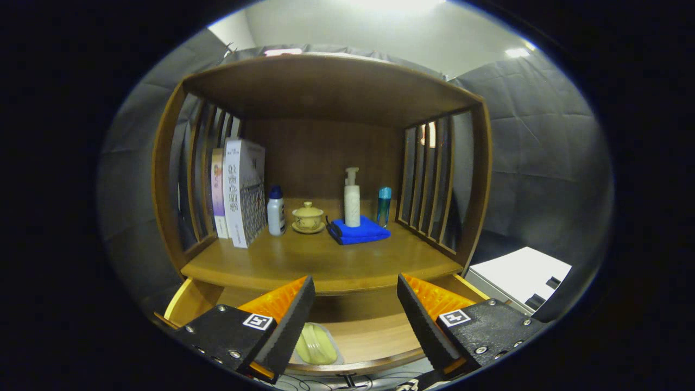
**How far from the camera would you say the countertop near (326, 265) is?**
Estimated at 12.0 in.

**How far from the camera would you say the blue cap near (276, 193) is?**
Estimated at 15.6 in.

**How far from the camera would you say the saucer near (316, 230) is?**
Estimated at 17.4 in.

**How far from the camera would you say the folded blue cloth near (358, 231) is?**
Estimated at 17.1 in.

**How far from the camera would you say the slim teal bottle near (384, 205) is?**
Estimated at 19.5 in.

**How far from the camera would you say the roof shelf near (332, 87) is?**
Estimated at 10.9 in.

